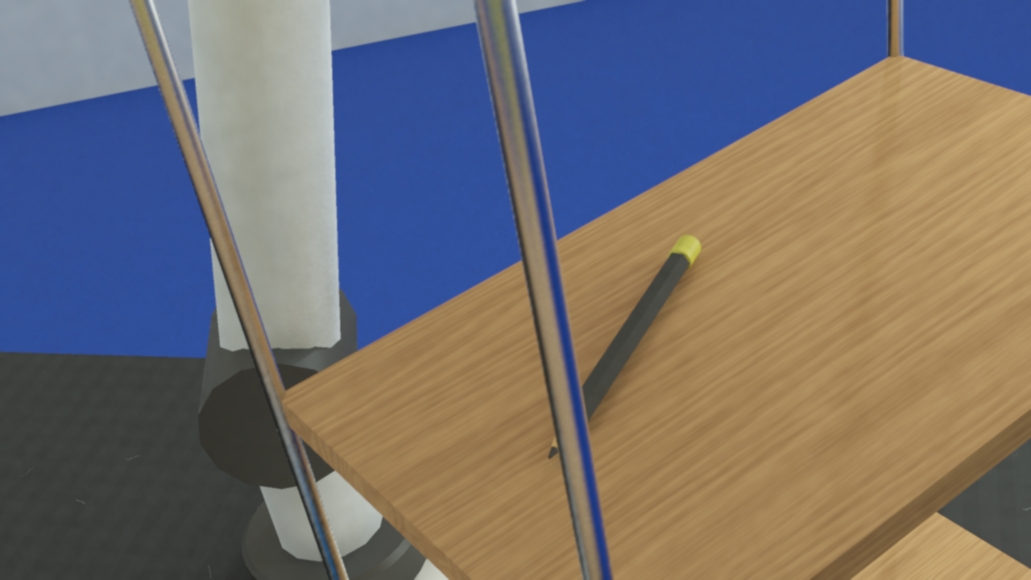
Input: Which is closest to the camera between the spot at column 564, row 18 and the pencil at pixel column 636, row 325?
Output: The pencil at pixel column 636, row 325
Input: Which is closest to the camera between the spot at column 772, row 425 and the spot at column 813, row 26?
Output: The spot at column 772, row 425
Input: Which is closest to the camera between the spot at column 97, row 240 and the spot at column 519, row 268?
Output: The spot at column 519, row 268
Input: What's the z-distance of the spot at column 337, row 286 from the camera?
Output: 78.3 centimeters
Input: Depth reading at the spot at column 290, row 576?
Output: 85.7 centimeters
